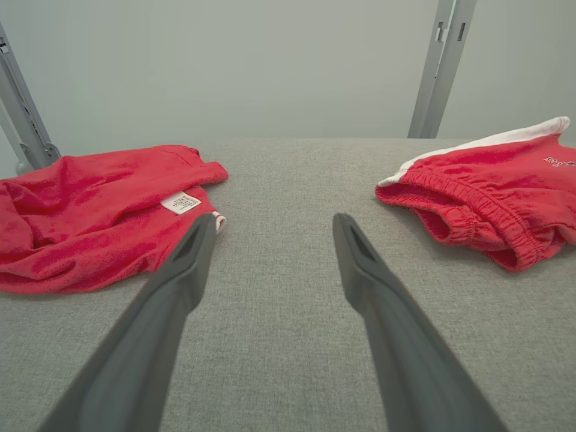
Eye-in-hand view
Which is farther from the spot the photo was taken from, the surface at x=118, y=124 or the surface at x=350, y=154? -> The surface at x=118, y=124.
Looking at this photo, what's the depth of the surface at x=282, y=350 in cm? -> 18.3 cm.
Along the viewing direction, how far away is the surface at x=217, y=132 in cm? -> 74.7 cm.
Quick check: how far is the surface at x=282, y=350 from the surface at x=402, y=237 in cm? -> 14.0 cm.
